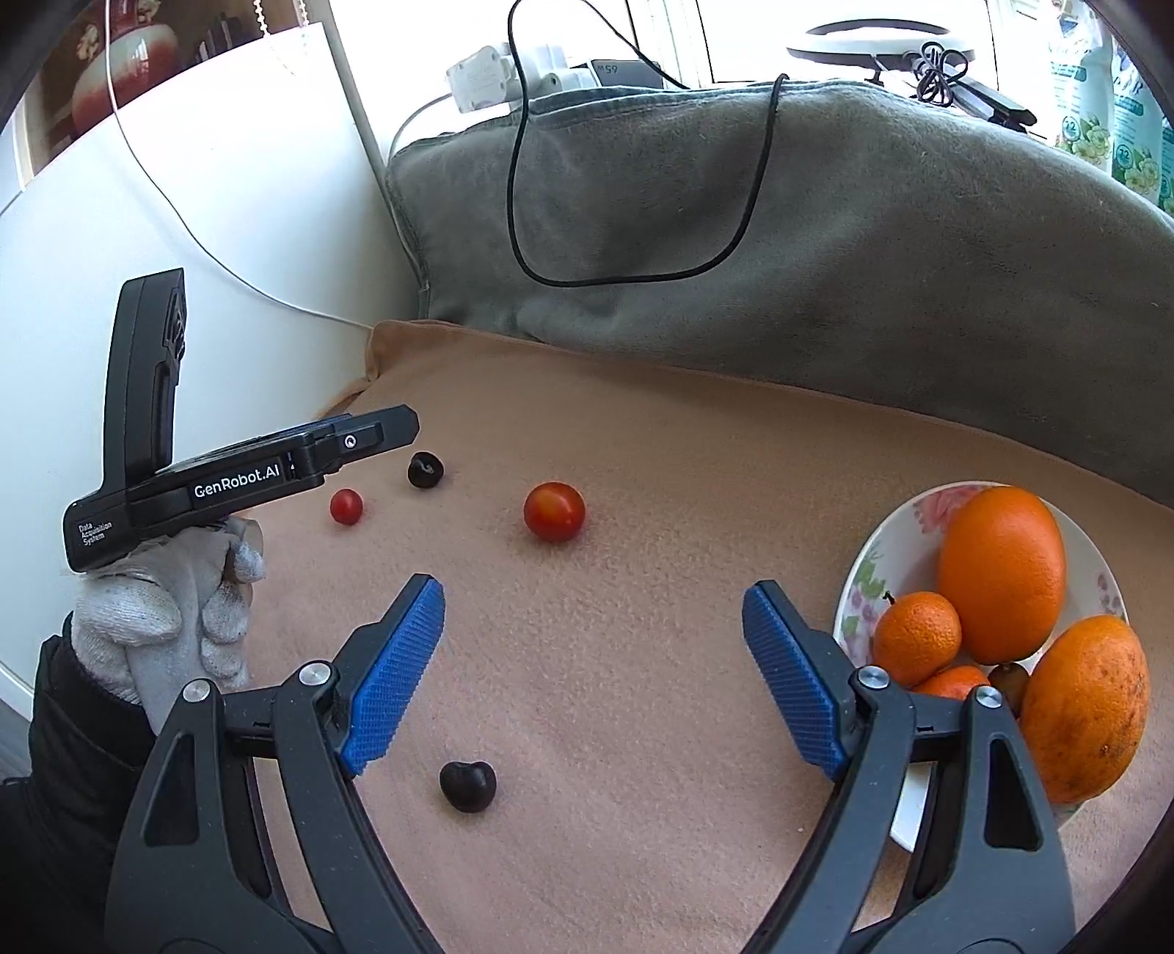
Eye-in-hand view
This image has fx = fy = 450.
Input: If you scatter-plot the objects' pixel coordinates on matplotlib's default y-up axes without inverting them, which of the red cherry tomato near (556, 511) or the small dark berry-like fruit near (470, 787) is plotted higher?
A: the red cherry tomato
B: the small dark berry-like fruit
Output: B
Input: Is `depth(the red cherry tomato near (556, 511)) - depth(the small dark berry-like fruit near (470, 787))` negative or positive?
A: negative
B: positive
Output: B
